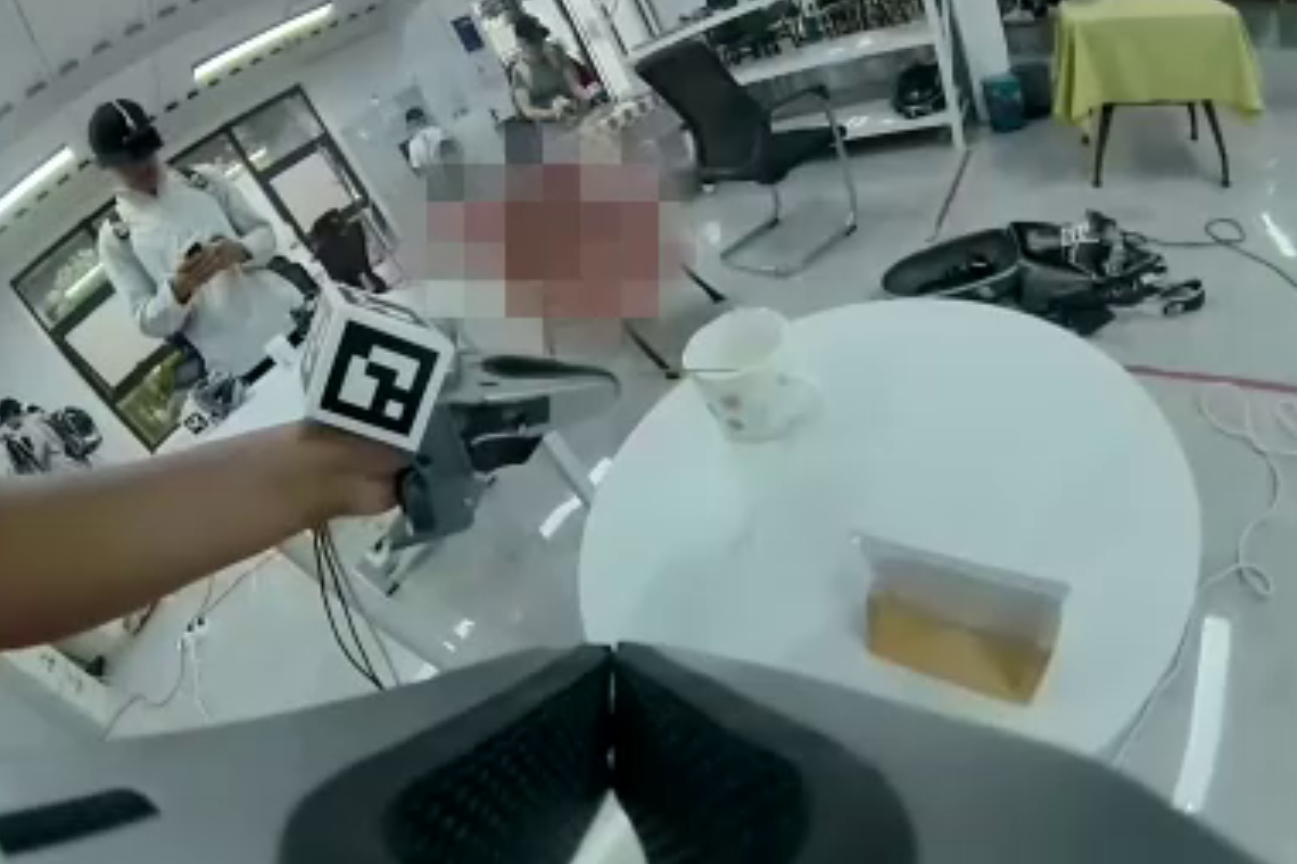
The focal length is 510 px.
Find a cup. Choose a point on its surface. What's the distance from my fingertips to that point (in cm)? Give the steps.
Where the fingertips would meet: at (581, 633), depth ≈ 10.7 cm
Cup: at (752, 336), depth ≈ 46.5 cm
Ahead = object depth − fingertip depth = 46.5 − 10.7 = 35.8 cm
Right of the fingertips ≈ 13.6 cm
Down from the fingertips ≈ -10.3 cm
Straight-line distance = √(ahead² + right² + down²) = √(35.8² + 13.6² + (-10.3)²) = 39.7 cm
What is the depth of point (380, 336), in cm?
25.2
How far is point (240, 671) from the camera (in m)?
1.560
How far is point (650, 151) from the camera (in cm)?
302.6
